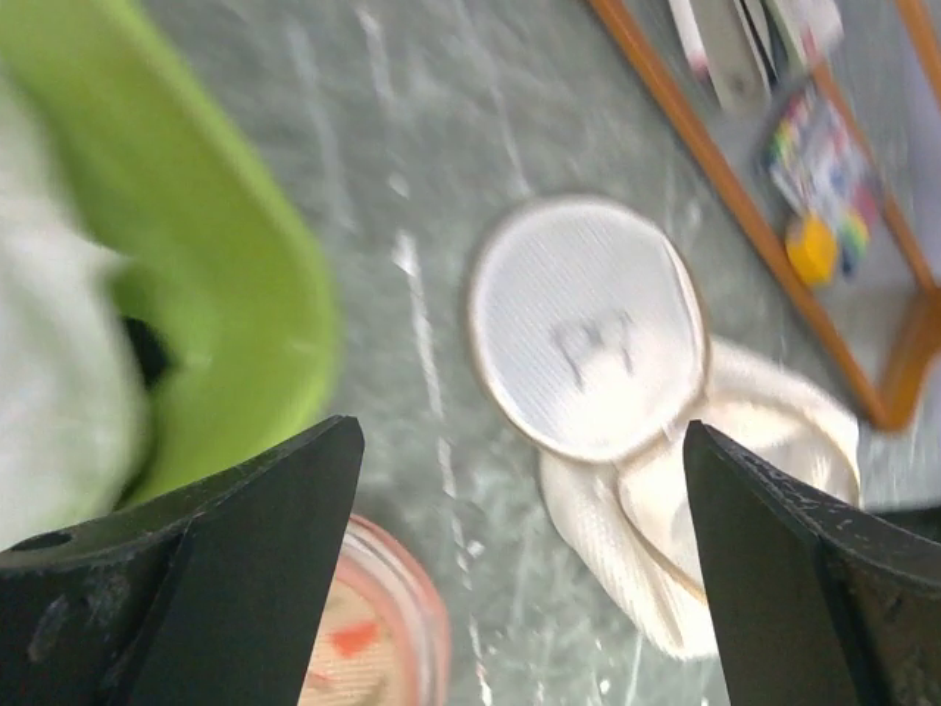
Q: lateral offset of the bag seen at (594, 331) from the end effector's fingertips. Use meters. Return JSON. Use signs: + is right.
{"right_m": 0.03}
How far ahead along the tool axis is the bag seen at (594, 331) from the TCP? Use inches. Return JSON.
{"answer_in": 7}
